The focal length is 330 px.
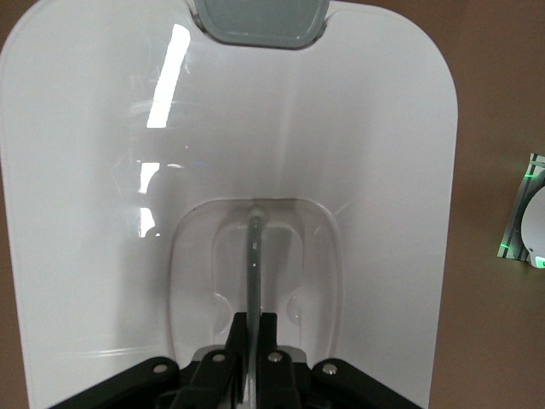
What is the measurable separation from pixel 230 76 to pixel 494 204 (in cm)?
57.8

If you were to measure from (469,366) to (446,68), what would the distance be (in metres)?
0.661

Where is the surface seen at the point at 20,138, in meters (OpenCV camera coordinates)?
(-0.122, -0.033, 0.157)

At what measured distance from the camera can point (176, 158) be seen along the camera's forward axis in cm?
18.3

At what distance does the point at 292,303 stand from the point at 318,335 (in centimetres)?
2.7

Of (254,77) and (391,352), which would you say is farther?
(391,352)

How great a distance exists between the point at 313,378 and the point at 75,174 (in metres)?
0.153

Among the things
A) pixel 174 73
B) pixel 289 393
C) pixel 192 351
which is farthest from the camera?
pixel 192 351

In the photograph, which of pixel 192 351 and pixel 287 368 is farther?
pixel 192 351

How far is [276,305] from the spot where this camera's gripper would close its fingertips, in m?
0.035

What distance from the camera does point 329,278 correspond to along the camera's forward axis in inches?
8.04

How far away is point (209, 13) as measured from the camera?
0.165m

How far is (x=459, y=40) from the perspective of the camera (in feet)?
1.588

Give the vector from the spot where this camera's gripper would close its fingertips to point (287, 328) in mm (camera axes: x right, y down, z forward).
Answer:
(18, 11, 35)

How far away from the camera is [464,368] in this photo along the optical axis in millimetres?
634

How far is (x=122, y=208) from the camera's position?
18.2 cm

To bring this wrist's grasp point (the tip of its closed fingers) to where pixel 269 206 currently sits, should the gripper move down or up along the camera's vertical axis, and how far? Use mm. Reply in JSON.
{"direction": "up", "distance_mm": 63}

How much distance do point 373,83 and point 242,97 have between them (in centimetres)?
7.3

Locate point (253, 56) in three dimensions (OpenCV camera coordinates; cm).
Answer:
(-1.1, -8.0, 17.3)

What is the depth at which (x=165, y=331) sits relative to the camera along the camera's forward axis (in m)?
0.193

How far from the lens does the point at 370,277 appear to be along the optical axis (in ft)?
0.674

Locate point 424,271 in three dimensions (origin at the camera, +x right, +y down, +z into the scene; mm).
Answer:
(93, 39, 205)

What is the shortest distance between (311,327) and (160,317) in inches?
3.59

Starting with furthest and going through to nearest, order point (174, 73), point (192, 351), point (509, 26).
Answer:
point (509, 26), point (192, 351), point (174, 73)

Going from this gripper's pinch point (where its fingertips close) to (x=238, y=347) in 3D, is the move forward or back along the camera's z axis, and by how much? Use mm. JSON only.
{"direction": "back", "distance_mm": 36}

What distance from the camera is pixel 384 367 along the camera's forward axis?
211 millimetres

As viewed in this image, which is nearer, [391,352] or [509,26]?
[391,352]
